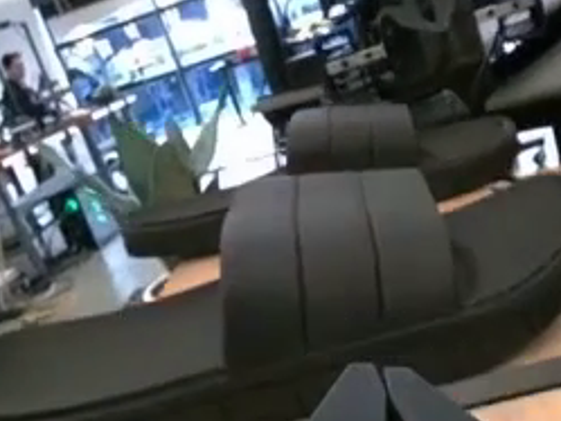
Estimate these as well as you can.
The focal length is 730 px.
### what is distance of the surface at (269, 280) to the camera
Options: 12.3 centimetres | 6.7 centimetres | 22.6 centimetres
22.6 centimetres

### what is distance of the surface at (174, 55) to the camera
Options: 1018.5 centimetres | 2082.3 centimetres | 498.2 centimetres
498.2 centimetres

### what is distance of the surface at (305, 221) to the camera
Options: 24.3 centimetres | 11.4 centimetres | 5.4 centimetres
24.3 centimetres

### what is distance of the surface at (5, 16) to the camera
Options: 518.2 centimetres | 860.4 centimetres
518.2 centimetres

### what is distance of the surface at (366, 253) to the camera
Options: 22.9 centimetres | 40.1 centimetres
22.9 centimetres

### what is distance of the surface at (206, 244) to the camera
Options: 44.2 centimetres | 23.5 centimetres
44.2 centimetres

